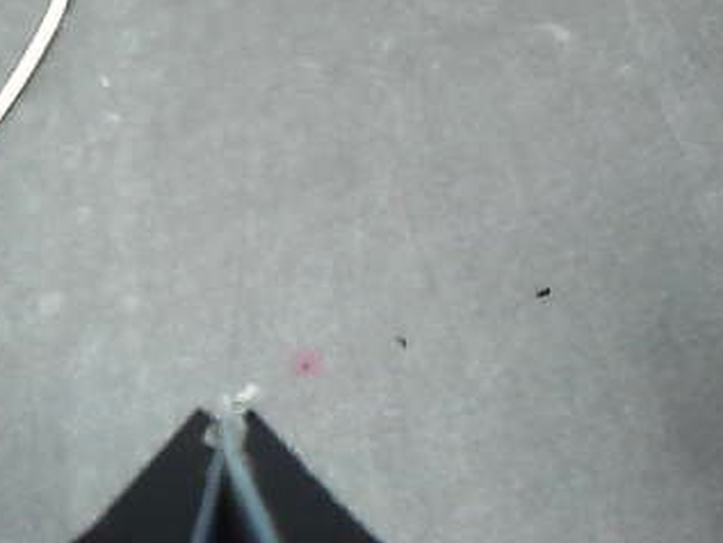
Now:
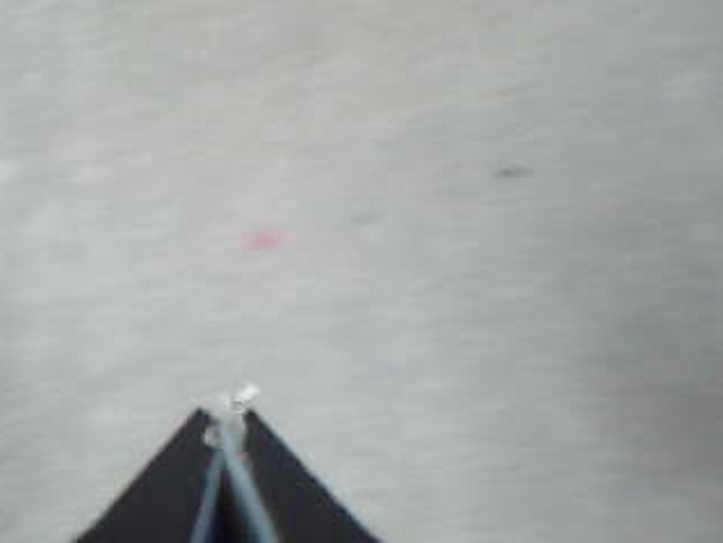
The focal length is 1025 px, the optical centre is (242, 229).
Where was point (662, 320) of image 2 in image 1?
[704, 439]
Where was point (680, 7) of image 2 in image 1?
[702, 127]
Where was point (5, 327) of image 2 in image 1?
[54, 458]
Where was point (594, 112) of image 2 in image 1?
[623, 232]
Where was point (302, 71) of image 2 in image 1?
[335, 199]
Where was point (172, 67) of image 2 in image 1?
[210, 198]
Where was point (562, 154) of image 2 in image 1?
[593, 273]
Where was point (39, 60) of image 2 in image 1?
[85, 195]
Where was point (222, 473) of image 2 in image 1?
on the gripper
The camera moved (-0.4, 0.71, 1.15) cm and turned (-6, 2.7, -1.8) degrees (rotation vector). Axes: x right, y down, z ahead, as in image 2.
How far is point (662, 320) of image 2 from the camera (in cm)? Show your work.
Same point in image 1: (704, 439)
Lens distortion: small
Without the rotation = (704, 439) rotated by (6, -2.7, 1.8) degrees = (635, 339)
Disparity in x = 635 - 662 = -27 px
Pixels from centre = 635 - 242 = 393 px
Depth = (focal length · move right - pixels from centre · move ahead) / disparity = (1025 · (-0.4) - 393 · 1.15) / (-27) = (-410 - 451.95) / (-27) = -861.95 / (-27) = 31.9 cm
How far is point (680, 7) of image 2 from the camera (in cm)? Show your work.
Same point in image 1: (702, 127)
Lens distortion: small
Without the rotation = (702, 127) rotated by (6, -2.7, 1.8) degrees = (656, 34)
Disparity in y = 34 - 7 = 27 px
Pixels from centre = 34 - 229 = -195 px
Depth = (focal length · move down - pixels from centre · move ahead) / disparity = (1025 · 0.71 - (-195) · 1.15) / 27 = (727.75 - (-224.25)) / 27 = 952 / 27 = 35.3 cm
